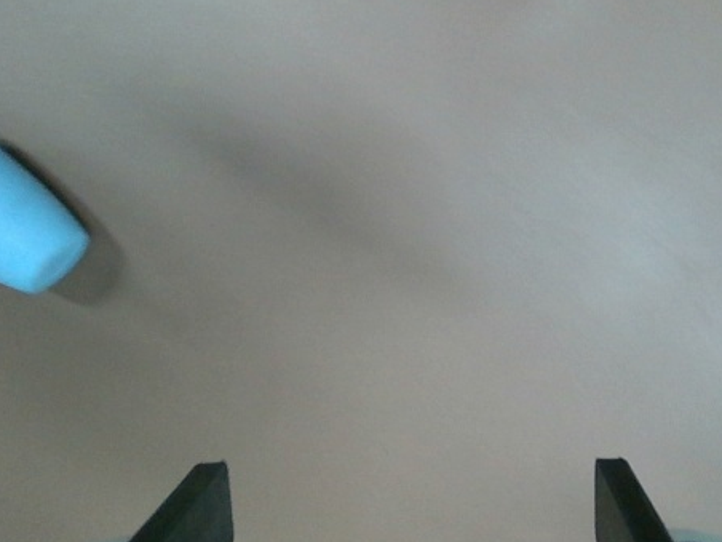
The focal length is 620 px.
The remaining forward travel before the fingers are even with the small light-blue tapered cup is 0.23 metres.
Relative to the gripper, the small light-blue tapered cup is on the left.
